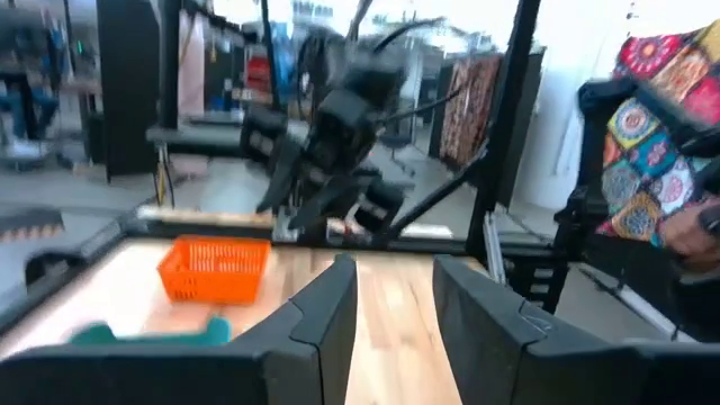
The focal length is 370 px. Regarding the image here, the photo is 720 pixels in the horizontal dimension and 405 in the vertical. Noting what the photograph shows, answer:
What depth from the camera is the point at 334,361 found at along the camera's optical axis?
7.1 cm

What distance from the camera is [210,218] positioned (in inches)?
32.41

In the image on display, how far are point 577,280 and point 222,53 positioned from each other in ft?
16.698

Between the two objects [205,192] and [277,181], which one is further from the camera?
[205,192]

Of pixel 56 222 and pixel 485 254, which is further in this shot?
pixel 56 222

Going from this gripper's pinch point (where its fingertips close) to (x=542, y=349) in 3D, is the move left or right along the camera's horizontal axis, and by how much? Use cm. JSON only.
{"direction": "right", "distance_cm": 1.8}

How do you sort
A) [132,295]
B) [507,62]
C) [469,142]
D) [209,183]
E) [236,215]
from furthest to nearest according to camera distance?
[469,142] > [209,183] > [236,215] > [507,62] > [132,295]

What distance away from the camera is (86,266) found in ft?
1.901

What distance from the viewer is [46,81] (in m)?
3.620

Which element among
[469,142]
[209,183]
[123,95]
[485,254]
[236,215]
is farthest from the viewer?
[469,142]

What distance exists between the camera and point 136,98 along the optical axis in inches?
131.20

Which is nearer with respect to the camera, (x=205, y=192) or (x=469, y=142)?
(x=205, y=192)

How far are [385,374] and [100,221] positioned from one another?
311.1cm

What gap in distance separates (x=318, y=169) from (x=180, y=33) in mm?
909

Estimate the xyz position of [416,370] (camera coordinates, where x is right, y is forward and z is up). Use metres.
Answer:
(0.068, 0.461, -0.209)

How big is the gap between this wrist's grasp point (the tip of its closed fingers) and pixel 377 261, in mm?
638

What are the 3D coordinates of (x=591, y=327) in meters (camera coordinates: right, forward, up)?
(1.409, 2.233, -0.753)

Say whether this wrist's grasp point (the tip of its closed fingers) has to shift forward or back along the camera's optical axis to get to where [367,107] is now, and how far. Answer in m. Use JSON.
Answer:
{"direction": "forward", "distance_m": 0.260}

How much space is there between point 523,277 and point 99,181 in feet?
13.365

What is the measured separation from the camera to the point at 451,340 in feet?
0.296

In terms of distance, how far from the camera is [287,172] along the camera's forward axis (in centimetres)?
35.4

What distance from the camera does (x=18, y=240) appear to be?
2.323 meters

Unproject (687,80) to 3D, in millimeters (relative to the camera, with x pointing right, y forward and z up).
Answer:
(2070, 2301, 802)

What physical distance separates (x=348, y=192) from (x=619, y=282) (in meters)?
3.234

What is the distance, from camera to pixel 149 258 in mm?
644

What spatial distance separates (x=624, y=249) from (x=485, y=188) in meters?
2.698

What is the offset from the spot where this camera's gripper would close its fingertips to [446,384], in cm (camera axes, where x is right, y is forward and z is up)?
(9.2, 33.6, -20.0)
